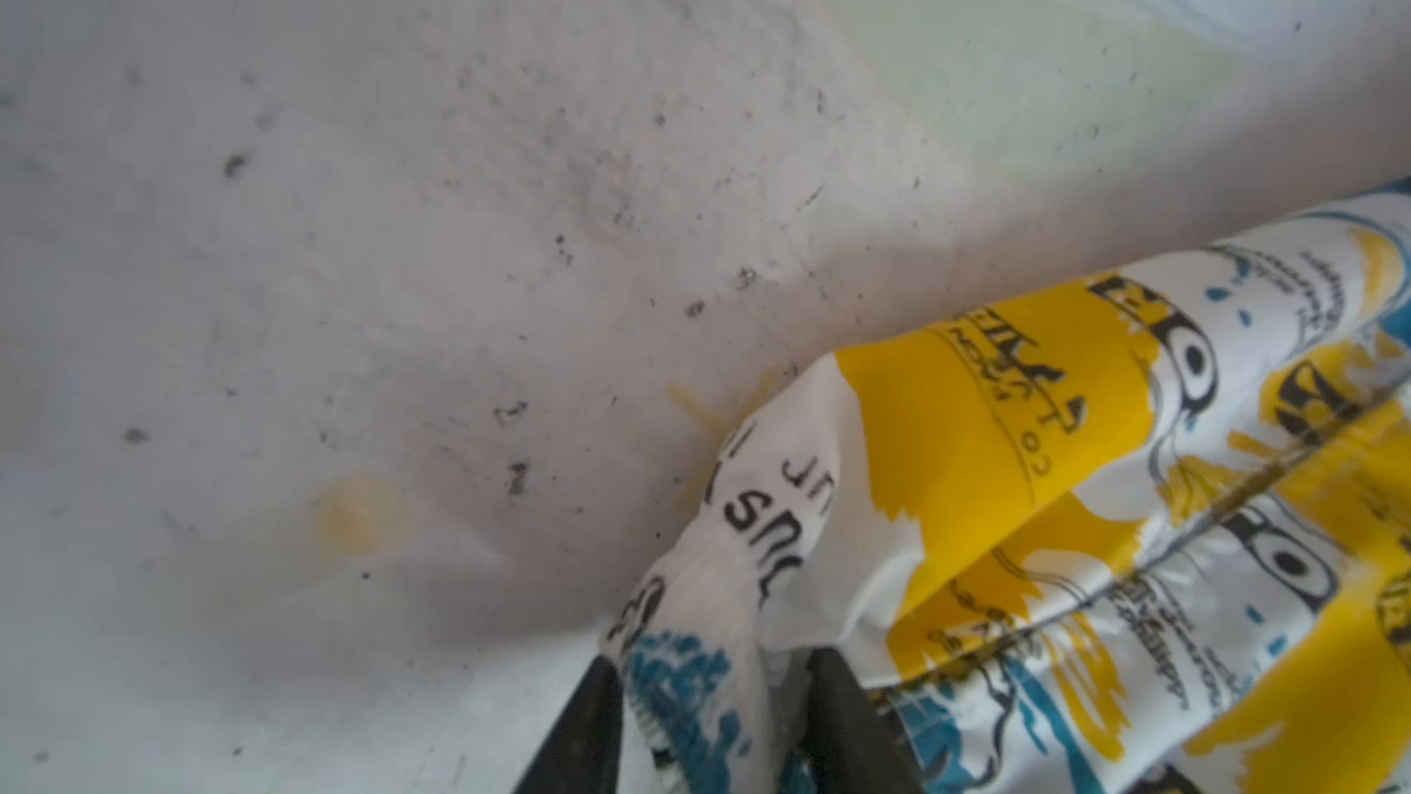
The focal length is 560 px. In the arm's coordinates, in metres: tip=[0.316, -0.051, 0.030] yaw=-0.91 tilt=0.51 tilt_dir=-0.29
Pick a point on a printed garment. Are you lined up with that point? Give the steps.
Printed garment: at (1137, 518)
Going straight down, the gripper lands at: (715, 693)
Gap right in the image ~ 0.086 m
Gap up in the image ~ 0.019 m
Image right, in the arm's axes = (cos(yaw), sin(yaw)) = (cos(-0.91), sin(-0.91)) = (0.614, -0.790)
Image up, in the arm's axes = (-sin(yaw), cos(yaw)) = (0.790, 0.614)
Move = gap right * image right + gap up * image up = 0.086 * (0.614, -0.790) + 0.019 * (0.790, 0.614) = (0.068, -0.056) m
New position = tip + move = (0.316, -0.051) + (0.068, -0.056) = (0.384, -0.107) m
Length of the move = sqrt(0.068**2 + (-0.056)**2) = 0.088 m
Lined up (within 0.02 m)? 0.088 >= 0.02, so no
